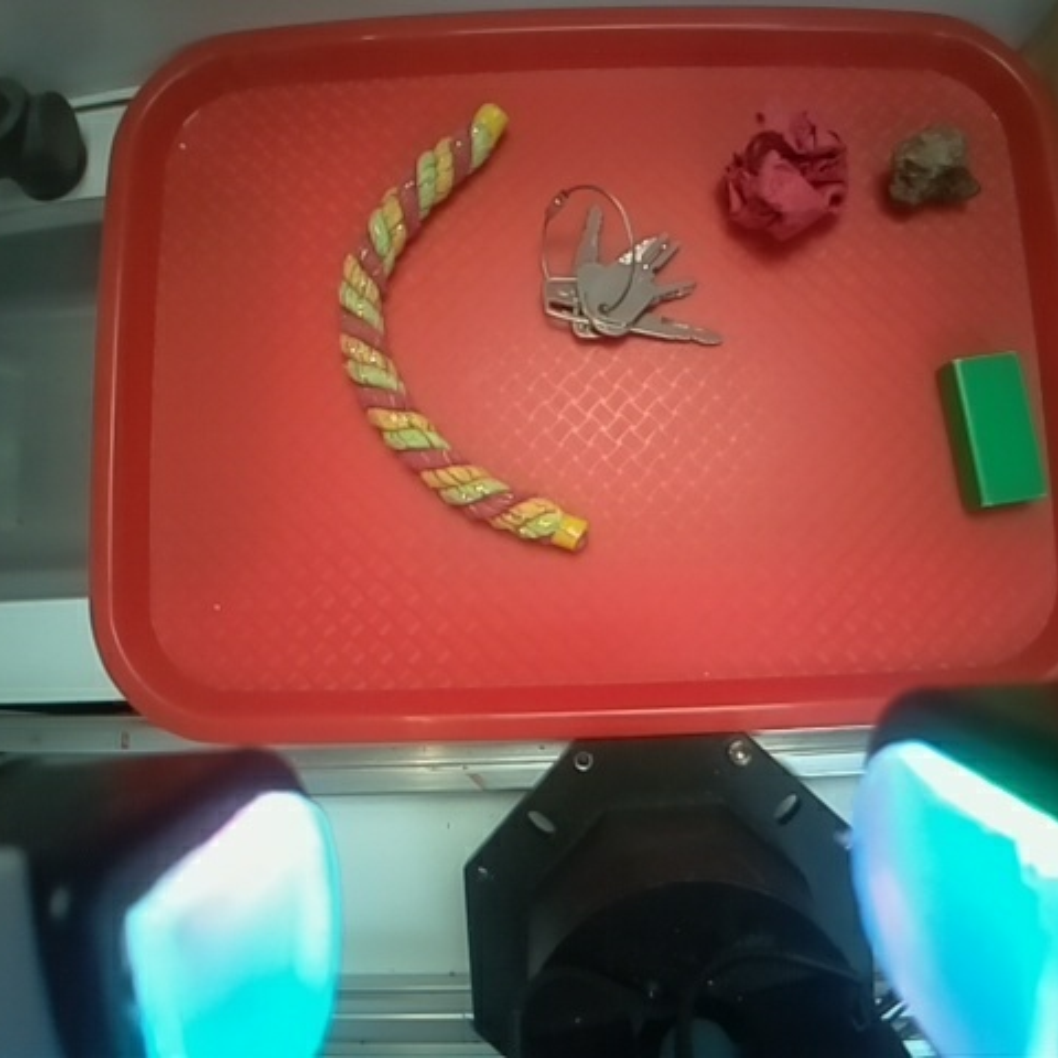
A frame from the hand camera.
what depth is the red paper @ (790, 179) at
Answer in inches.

10.7 in

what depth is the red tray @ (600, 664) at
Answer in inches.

11.5 in

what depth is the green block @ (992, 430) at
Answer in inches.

11.3 in

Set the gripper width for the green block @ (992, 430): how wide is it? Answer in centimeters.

3.4 cm

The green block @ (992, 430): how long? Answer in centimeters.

6.1 cm

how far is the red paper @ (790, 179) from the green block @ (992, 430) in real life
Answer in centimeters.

12.8 cm

